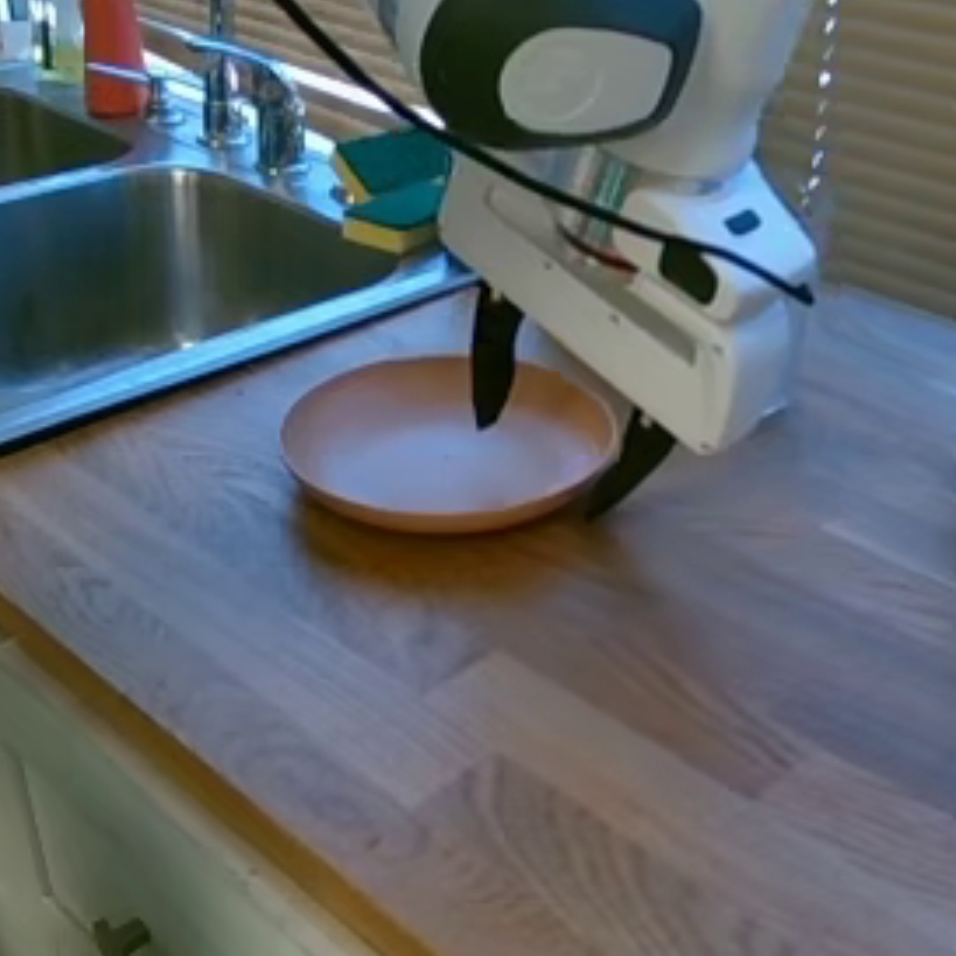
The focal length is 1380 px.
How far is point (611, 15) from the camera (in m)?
0.491
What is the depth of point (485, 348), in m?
0.738
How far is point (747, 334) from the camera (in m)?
0.602
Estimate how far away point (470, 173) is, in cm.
68.3
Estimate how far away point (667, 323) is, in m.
0.634
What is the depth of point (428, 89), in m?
0.513
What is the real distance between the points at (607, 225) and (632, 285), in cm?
4.5
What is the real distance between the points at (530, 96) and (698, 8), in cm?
7.2
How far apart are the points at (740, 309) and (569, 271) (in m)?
0.109
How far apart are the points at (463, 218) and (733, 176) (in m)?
0.160
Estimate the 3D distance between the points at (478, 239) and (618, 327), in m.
0.095
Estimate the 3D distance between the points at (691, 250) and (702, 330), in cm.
4.1
